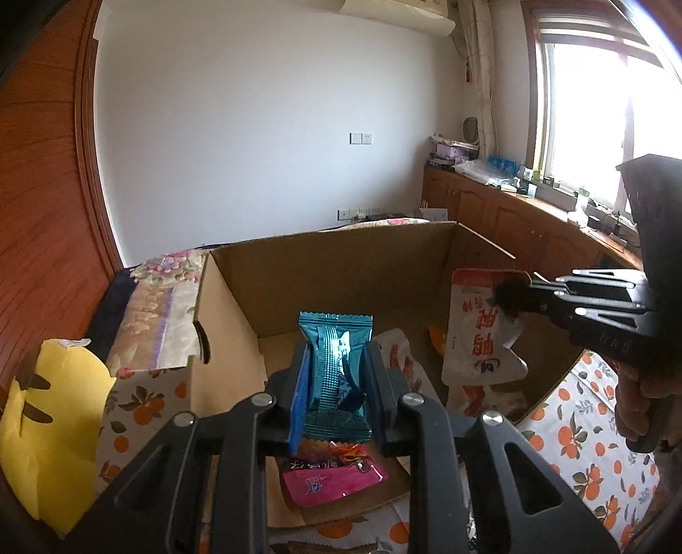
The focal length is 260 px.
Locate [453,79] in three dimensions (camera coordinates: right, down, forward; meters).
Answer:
(0.982, -1.742, 1.588)

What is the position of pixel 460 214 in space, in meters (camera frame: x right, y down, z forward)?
(0.887, -0.494, 1.733)

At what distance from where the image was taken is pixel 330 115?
1.566 meters

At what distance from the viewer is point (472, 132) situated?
1756mm

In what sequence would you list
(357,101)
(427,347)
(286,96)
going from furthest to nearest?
(357,101) > (286,96) > (427,347)

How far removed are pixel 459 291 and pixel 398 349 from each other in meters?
0.109

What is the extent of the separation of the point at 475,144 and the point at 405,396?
230.9 centimetres

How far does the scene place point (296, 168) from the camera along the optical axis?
1.707 m

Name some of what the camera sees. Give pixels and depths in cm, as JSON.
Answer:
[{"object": "white-and-red pouch", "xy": [478, 337], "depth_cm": 16.8}, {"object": "cardboard box", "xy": [341, 264], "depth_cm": 29.1}, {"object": "teal snack packet", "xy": [337, 362], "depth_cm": 11.9}]

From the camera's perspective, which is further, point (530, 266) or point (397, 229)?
point (530, 266)

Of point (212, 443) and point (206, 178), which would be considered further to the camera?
point (206, 178)

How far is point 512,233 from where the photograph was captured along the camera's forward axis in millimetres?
1317

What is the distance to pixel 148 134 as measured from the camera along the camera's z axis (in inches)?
46.48

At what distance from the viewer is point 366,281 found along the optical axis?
12.39 inches

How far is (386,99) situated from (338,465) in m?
2.107

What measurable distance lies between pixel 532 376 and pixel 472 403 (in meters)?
0.082

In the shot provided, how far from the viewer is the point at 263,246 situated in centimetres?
25.1

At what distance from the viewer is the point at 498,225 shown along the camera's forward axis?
1419 mm
